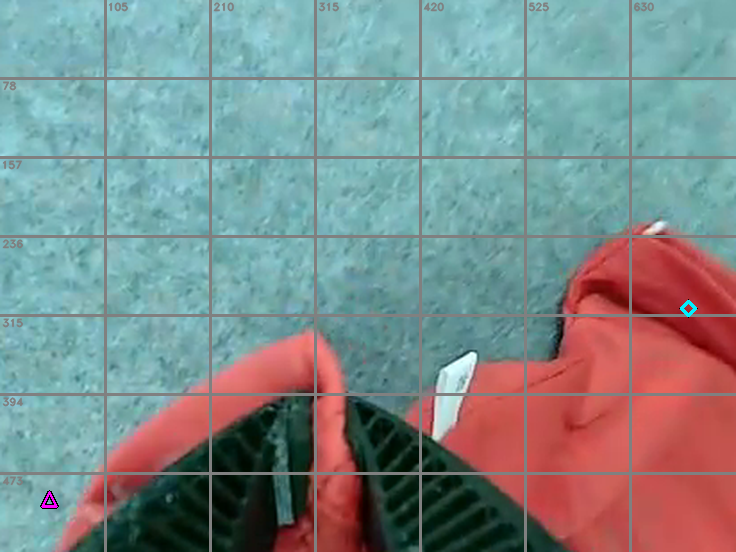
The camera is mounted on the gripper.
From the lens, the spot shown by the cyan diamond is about 9.3 inches away.
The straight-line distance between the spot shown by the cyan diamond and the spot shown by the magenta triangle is 7.4 inches.
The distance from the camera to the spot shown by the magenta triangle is 8.7 inches.
